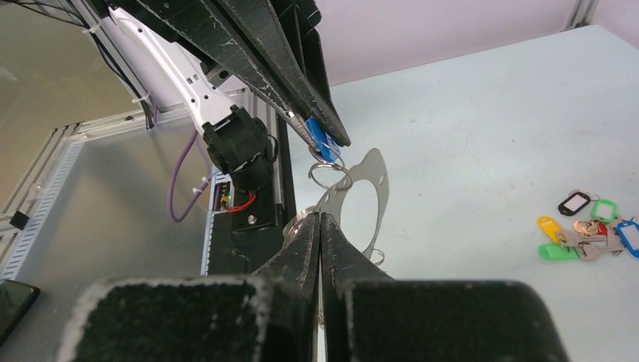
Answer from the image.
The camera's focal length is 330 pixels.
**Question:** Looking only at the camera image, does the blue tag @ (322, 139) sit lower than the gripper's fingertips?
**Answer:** no

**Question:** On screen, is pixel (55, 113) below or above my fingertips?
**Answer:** above

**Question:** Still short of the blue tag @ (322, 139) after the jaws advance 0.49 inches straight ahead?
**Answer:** yes

